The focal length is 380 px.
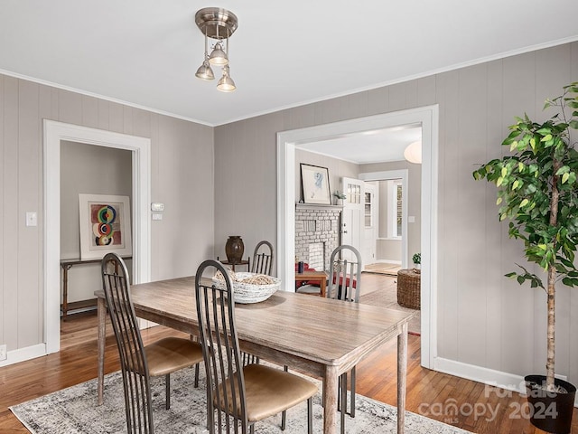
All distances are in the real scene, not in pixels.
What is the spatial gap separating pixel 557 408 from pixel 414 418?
818mm

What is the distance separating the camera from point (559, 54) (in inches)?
102

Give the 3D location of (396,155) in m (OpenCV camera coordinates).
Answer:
(2.09, -1.20, 7.33)

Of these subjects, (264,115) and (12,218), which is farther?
(264,115)

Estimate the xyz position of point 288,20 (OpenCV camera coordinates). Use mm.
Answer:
(-3, -1204, 2320)

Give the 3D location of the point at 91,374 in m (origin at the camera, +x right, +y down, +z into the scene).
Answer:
(-1.59, 1.27, 3.05)

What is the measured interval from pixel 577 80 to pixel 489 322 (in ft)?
5.85

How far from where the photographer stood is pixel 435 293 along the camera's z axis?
311 centimetres

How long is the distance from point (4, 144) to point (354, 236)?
21.3ft

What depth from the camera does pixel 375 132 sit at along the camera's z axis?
3.57 meters

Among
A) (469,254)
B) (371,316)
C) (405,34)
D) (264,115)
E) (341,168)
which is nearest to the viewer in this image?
(371,316)

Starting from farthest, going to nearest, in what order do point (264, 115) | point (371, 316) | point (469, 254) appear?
point (264, 115)
point (469, 254)
point (371, 316)

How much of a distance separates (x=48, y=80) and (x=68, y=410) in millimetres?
2720

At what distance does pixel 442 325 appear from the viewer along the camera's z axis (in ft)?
10.2

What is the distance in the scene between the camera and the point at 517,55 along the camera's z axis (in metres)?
2.75

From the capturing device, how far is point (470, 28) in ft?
7.93

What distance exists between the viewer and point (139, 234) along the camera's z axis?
13.7ft

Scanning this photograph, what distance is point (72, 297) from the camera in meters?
4.85

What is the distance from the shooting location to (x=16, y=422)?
2320 mm

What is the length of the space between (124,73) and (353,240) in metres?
6.03

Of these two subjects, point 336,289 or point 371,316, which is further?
point 336,289

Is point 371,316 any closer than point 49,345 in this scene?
Yes

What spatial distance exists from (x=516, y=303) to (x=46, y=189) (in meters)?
4.01
